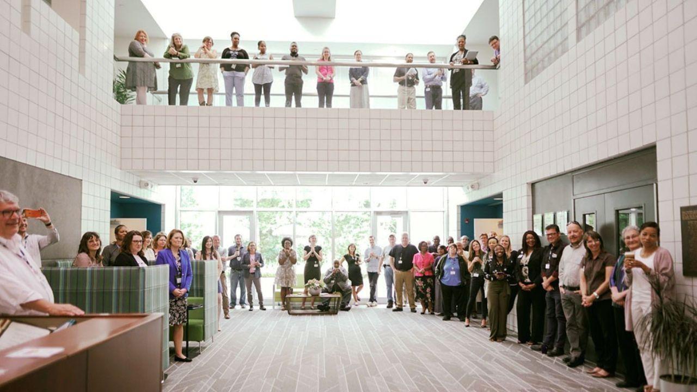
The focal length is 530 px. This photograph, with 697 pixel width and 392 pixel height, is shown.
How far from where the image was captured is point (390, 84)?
29.1ft

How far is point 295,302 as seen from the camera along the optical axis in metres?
10.5

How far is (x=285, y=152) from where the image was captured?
343 inches

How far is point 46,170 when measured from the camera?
6.26m

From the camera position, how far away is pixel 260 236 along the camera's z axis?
13.0 meters

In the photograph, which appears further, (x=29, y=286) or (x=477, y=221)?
(x=477, y=221)

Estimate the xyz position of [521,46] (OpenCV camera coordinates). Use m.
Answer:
(2.53, -2.18, 7.77)

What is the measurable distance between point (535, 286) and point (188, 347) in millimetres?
4246

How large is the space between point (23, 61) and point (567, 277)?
6327mm

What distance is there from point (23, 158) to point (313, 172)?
4404 mm

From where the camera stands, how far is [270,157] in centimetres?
868

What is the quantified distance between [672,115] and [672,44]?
0.59 meters

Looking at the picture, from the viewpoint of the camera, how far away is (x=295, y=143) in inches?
344

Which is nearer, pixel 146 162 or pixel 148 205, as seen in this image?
pixel 146 162

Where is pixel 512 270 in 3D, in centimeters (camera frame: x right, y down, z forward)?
(221, 100, 720)

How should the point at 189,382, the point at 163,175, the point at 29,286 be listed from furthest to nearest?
1. the point at 163,175
2. the point at 189,382
3. the point at 29,286

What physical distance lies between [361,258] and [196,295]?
20.7 feet

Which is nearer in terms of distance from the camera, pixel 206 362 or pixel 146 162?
pixel 206 362

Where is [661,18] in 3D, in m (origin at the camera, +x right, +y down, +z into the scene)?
(2.68, -1.52, 4.55)

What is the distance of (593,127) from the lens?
5762 millimetres

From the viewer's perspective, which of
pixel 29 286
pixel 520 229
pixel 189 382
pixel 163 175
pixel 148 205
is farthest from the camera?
pixel 148 205

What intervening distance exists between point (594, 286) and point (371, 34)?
29.7 ft

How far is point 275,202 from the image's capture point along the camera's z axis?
13141 millimetres
